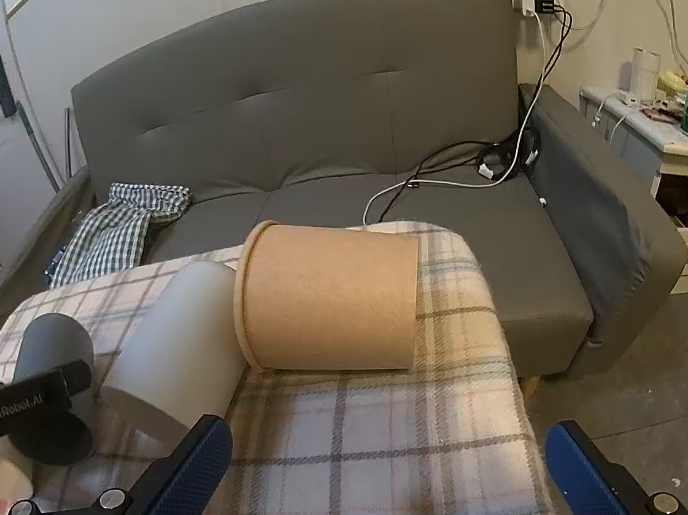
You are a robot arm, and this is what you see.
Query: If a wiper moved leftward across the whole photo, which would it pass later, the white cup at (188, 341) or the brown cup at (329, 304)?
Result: the white cup
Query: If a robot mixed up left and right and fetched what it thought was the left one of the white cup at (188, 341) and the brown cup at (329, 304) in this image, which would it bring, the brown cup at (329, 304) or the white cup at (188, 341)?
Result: the brown cup
